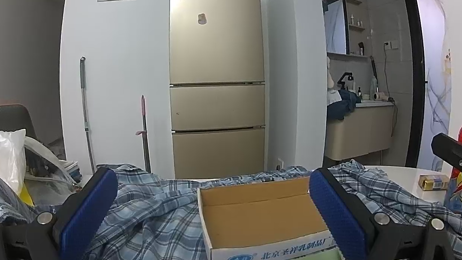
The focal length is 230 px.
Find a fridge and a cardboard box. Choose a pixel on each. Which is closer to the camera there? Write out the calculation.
Fridge: pixel (217, 52), depth ≈ 122.2 cm
Cardboard box: pixel (261, 223), depth ≈ 34.4 cm
Compare the depths: 34.4 < 122.2
Closer to the camera: cardboard box
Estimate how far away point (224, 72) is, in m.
1.236
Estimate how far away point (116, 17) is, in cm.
158.7
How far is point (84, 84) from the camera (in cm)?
158.3
